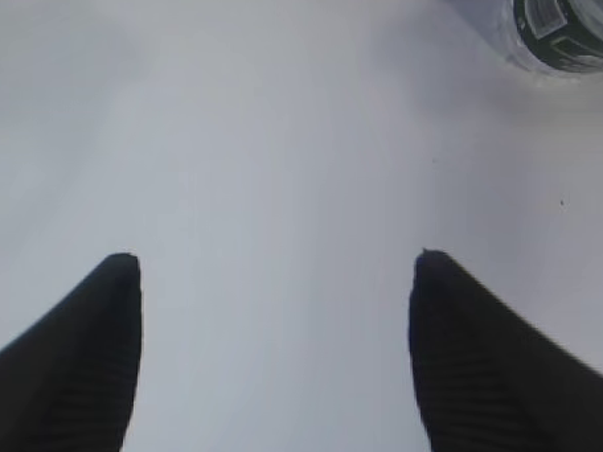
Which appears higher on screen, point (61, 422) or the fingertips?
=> the fingertips
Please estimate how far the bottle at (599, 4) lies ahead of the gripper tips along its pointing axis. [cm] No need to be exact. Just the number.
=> 13
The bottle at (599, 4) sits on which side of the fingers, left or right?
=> right
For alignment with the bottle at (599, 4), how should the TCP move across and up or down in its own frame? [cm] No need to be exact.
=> 12 to the right, 3 up
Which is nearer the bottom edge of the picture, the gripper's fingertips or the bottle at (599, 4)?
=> the gripper's fingertips
